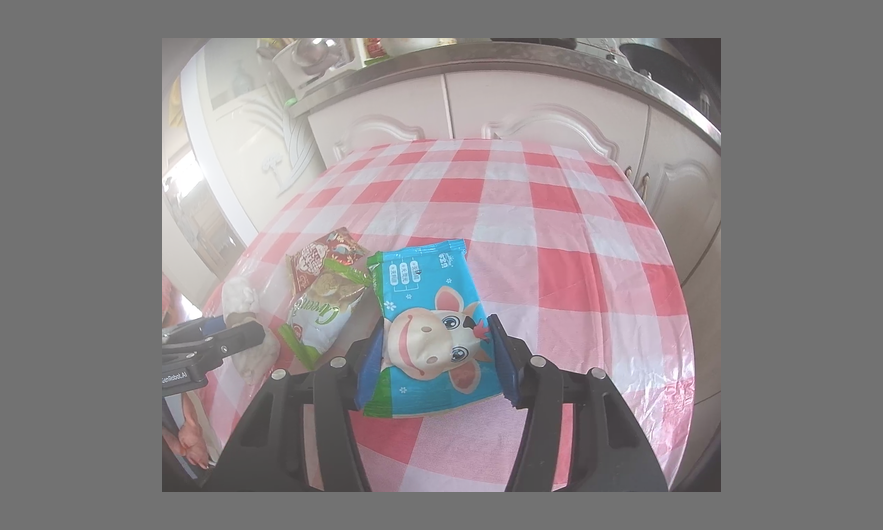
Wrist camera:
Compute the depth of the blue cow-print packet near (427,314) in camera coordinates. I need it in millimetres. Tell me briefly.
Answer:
About 111 mm.
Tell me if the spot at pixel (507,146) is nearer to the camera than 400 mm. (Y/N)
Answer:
Y
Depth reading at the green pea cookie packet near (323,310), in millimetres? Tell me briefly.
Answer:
Estimated at 126 mm.
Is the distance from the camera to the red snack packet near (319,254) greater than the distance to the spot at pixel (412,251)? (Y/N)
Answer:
Y
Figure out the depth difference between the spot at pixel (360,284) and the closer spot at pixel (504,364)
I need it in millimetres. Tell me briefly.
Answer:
About 64 mm.
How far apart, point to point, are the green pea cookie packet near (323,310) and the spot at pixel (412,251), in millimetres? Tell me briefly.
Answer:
About 74 mm apart.
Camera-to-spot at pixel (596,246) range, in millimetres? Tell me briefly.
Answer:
I'd estimate 150 mm.
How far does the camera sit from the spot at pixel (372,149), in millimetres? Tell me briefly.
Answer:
426 mm or so.
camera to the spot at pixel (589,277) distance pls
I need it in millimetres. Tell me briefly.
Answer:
Roughly 134 mm from the viewpoint.
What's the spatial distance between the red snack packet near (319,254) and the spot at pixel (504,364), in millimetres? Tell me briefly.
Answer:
Straight line: 173 mm.
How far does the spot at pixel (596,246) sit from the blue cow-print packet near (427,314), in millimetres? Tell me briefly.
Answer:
Straight line: 156 mm.
